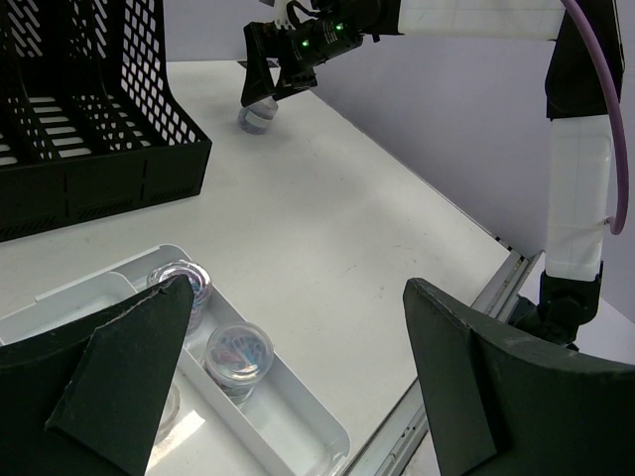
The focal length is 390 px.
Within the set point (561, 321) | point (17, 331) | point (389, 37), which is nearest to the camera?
point (17, 331)

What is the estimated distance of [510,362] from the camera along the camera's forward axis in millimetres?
70

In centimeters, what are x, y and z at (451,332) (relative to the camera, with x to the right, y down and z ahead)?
(3.6, 2.3, 9.9)

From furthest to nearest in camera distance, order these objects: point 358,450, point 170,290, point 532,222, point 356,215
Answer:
point 532,222 → point 356,215 → point 358,450 → point 170,290

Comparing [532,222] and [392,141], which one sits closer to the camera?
[532,222]

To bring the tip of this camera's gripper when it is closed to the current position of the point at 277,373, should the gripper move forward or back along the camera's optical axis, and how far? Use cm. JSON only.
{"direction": "forward", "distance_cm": 22.2}

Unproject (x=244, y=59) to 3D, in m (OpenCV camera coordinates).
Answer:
(-0.150, -0.418, 0.886)

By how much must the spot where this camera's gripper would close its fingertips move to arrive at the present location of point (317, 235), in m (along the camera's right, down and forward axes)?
(0.017, -0.026, 0.418)

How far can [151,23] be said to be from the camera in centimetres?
48.9

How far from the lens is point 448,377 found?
10.1 cm

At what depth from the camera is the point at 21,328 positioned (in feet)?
1.059

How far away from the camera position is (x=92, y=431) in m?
0.085

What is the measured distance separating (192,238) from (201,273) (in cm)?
10.8

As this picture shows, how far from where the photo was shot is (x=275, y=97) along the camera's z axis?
67.8 cm

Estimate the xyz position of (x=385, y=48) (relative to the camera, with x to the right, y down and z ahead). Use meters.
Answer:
(0.161, -0.415, 0.828)

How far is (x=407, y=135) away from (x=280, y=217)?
442mm

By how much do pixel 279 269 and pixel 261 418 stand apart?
0.188 m

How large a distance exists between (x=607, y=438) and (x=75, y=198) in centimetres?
45.6

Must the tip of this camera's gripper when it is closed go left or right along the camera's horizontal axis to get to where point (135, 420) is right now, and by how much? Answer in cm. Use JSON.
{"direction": "left", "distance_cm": 4.2}

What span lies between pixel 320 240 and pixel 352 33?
28.2cm

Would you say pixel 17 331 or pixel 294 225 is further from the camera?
pixel 294 225

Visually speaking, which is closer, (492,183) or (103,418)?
(103,418)

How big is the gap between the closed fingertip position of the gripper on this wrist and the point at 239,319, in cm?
25.0

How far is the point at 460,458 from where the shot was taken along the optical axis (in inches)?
3.66

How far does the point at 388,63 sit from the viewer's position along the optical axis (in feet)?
2.739

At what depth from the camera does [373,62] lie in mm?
855

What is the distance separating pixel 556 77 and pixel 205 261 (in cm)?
42.9
